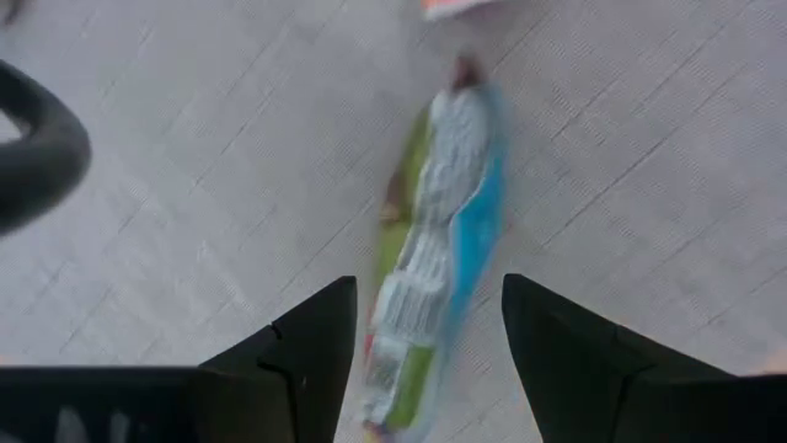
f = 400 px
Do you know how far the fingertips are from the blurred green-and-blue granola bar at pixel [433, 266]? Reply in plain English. The Euclidean distance from the gripper fingertips to the blurred green-and-blue granola bar at pixel [433, 266] is 2.1 cm.
